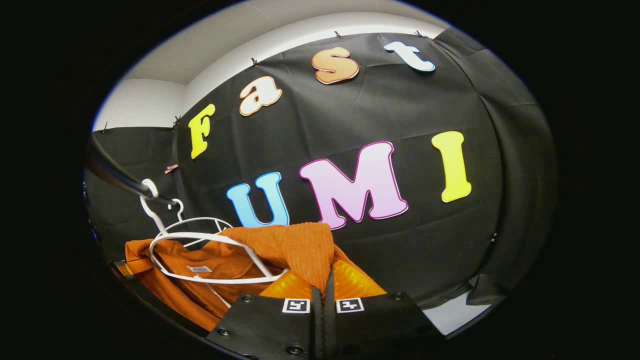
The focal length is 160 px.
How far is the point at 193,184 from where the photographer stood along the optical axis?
74.8cm

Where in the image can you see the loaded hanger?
[210, 257]

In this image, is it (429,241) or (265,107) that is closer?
(429,241)

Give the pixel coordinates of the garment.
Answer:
[280,247]

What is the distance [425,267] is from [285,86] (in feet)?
3.761

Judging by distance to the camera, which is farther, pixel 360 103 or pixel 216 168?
pixel 216 168

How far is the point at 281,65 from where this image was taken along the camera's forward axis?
603 mm

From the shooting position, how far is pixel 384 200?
53.3cm

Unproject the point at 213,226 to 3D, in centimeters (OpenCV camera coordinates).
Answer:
(-64.3, 28.8, 76.4)

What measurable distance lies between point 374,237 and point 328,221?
19.3 cm

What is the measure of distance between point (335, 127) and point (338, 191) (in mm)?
268

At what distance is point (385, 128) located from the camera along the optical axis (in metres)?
0.520

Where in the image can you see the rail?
(115,177)

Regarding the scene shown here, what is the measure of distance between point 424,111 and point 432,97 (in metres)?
0.108

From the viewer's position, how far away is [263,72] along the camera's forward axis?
623mm

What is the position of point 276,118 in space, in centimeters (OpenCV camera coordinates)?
(-19.4, -32.1, 61.7)

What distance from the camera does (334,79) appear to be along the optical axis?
0.552 metres

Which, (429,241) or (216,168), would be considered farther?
(216,168)

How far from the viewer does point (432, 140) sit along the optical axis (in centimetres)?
47.2

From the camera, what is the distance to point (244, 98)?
0.646 m
